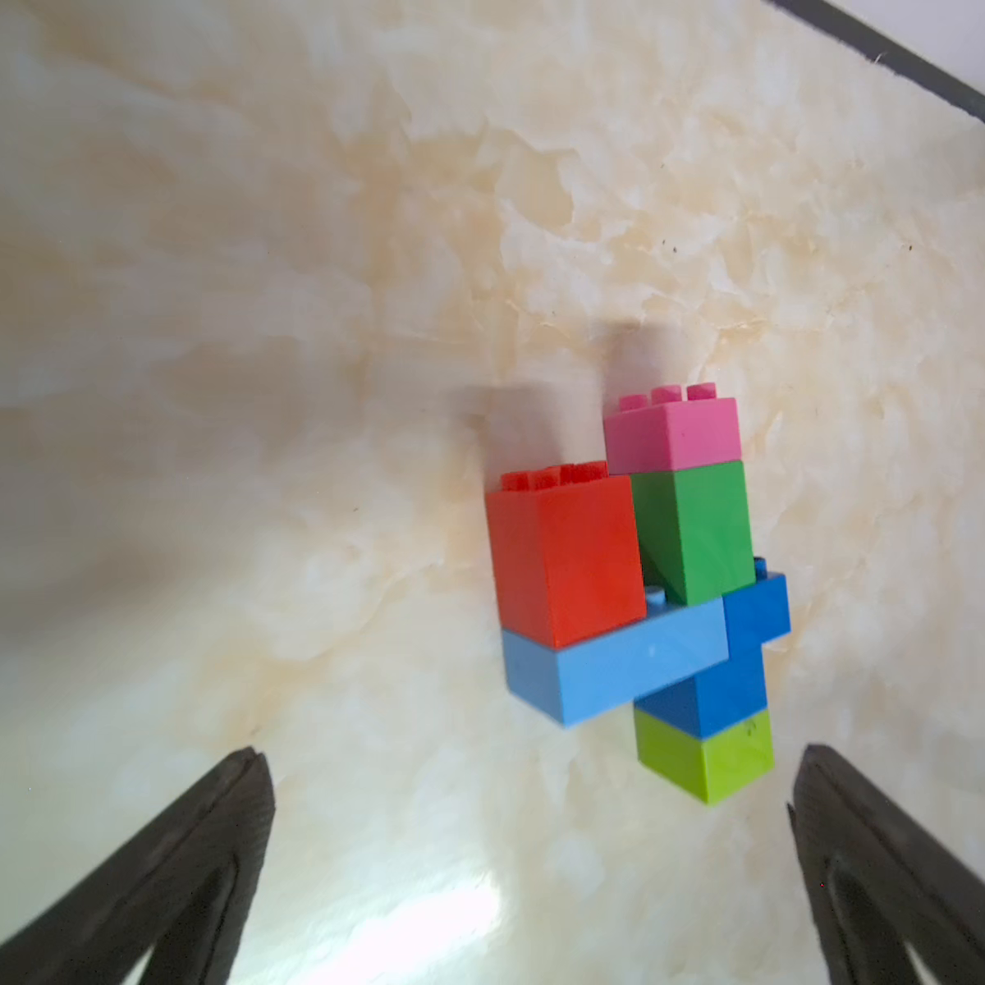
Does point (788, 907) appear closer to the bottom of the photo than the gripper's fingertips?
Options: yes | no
yes
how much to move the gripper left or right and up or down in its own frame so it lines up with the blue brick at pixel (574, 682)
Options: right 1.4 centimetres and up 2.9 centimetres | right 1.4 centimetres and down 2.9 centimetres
right 1.4 centimetres and down 2.9 centimetres
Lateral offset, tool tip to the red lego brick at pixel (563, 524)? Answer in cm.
right 1.1 centimetres
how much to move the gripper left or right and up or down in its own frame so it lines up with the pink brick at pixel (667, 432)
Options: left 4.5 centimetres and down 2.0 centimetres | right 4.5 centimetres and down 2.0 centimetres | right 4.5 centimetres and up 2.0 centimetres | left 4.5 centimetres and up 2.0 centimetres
right 4.5 centimetres and up 2.0 centimetres
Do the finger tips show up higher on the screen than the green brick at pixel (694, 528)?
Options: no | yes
no
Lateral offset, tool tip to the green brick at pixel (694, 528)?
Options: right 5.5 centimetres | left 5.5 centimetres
right 5.5 centimetres
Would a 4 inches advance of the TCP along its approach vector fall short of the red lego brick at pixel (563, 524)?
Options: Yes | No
No
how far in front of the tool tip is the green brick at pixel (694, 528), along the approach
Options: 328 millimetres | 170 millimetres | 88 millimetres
88 millimetres
